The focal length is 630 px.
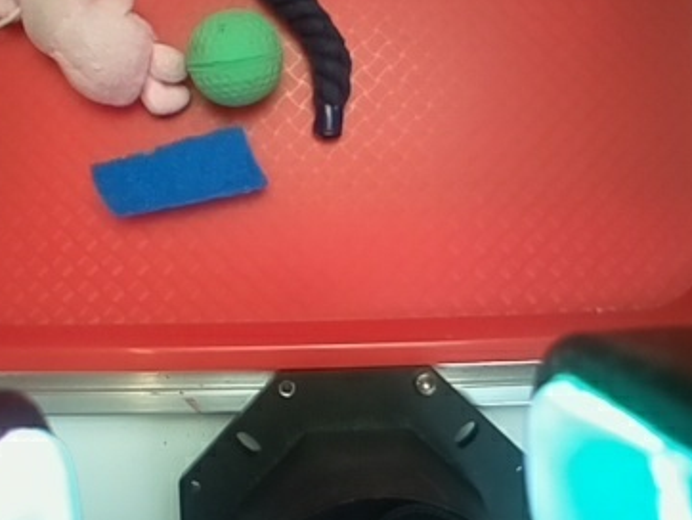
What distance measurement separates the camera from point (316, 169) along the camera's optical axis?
0.931ft

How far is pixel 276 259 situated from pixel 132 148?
0.268 ft

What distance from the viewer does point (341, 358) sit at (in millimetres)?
273

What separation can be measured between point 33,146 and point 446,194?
0.19 metres

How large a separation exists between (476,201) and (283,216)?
8.8 cm

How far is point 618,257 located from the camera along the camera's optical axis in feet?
0.97

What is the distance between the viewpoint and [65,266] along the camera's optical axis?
276 mm

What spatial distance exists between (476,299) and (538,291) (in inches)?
1.12

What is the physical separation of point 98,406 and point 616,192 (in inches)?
10.14

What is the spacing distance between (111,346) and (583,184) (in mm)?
224

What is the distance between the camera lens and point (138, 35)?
0.25 m

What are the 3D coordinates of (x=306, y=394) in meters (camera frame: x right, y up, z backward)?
(-0.017, -0.057, -0.273)

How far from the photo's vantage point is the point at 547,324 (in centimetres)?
28.7

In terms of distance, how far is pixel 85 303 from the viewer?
27.8 centimetres

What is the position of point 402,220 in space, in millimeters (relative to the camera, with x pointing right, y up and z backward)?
(26, 18, -288)

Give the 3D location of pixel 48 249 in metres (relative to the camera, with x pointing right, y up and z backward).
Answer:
(-0.133, 0.004, -0.275)

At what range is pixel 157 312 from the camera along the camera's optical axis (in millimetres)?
281

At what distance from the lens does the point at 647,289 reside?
29.8 centimetres
